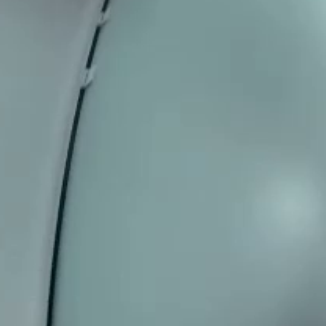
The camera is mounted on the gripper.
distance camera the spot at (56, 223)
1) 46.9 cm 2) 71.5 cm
2

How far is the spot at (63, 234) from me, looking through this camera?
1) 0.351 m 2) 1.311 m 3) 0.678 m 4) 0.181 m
3

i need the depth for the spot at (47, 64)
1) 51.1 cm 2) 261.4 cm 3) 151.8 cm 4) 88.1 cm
4

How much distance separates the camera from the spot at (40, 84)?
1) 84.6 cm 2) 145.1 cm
1

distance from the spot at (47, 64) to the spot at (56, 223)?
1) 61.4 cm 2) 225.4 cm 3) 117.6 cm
1

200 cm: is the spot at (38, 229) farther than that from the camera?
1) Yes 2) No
2

